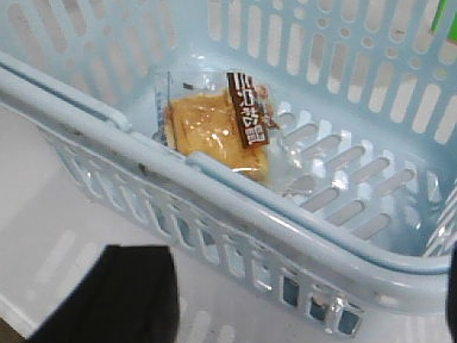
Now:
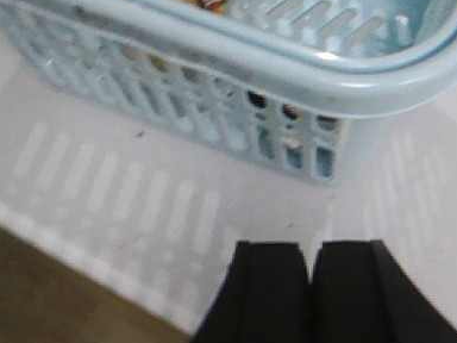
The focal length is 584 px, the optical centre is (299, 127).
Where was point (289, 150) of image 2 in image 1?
[315, 305]
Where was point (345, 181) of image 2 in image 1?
[362, 339]
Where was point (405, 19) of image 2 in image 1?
[436, 178]
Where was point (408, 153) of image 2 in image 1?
[428, 315]
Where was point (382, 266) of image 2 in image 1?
on the gripper
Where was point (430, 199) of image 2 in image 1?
out of view
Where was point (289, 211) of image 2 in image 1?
out of view
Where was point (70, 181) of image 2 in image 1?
hidden
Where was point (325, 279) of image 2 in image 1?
on the gripper
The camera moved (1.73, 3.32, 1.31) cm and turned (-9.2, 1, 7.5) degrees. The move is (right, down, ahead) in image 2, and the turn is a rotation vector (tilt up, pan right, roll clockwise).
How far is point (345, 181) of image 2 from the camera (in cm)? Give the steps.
In image 1: (362, 339)
Lens distortion: small
Corrected for the turn = (362, 339) rotated by (9.2, -1, -7.5) degrees = (369, 229)
Disparity in y = 229 − 181 = 48 px
Pixels from centre = 229 − 127 = 102 px
Depth = (focal length × move down − pixels from centre × move ahead) / disparity = (584 × 3.32 − 102 × 1.31) / 48 = (1938.88 − 133.62) / 48 = 1805.26 / 48 = 37.6 cm
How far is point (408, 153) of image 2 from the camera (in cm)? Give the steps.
In image 1: (428, 315)
Lens distortion: small
Corrected for the turn = (428, 315) rotated by (9.2, -1, -7.5) degrees = (430, 199)
Disparity in y = 199 − 153 = 46 px
Pixels from centre = 199 − 127 = 72 px
Depth = (focal length × move down − pixels from centre × move ahead) / disparity = (584 × 3.32 − 72 × 1.31) / 46 = (1938.88 − 94.32) / 46 = 1844.56 / 46 = 40.1 cm
